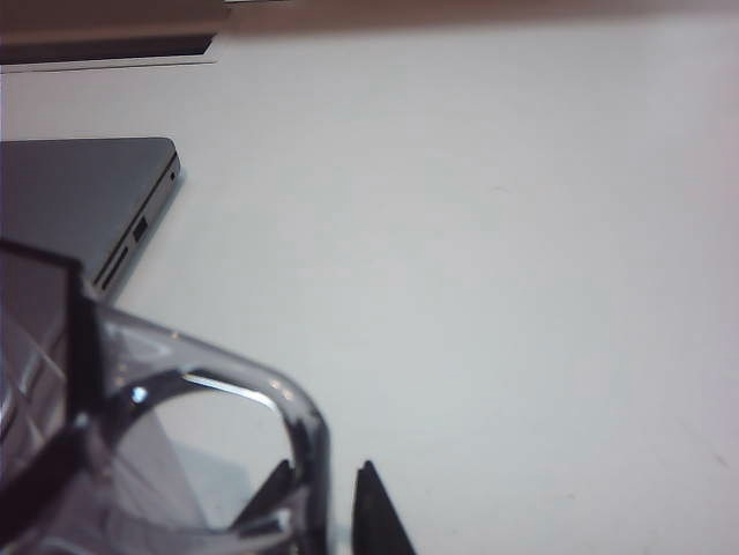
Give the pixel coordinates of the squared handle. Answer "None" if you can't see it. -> x=301, y=428
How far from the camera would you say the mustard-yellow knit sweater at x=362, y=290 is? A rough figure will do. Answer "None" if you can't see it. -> None
